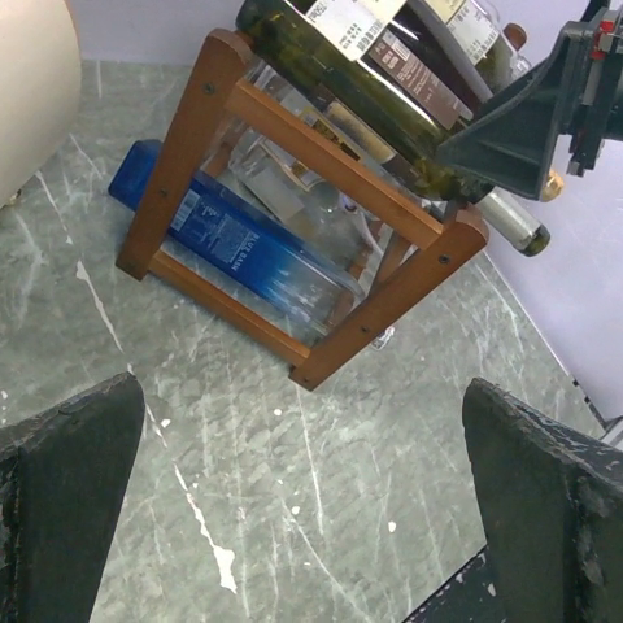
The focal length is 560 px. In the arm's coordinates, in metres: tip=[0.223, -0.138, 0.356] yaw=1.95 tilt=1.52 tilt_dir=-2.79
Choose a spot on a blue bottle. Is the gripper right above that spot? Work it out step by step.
Blue bottle: pixel (238, 239)
Where the gripper would land: (69, 583)
Error right in the picture ≈ 0.062 m
Error up in the picture ≈ 0.295 m
Picture right, in the arm's axes = (cos(yaw), sin(yaw)) = (cos(1.95), sin(1.95)) = (-0.370, 0.929)
Picture up, in the arm's axes = (-sin(yaw), cos(yaw)) = (-0.929, -0.370)
Move = error right * picture right + error up * picture up = 0.062 * (-0.370, 0.929) + 0.295 * (-0.929, -0.370) = (-0.297, -0.052) m
Target = tip + move = (0.223, -0.138) + (-0.297, -0.052) = (-0.074, -0.190) m
Distance to move = sqrt((-0.297)^2 + (-0.052)^2) = 0.302 m
Lined up (within 0.02 m)? 0.302 >= 0.02, so no
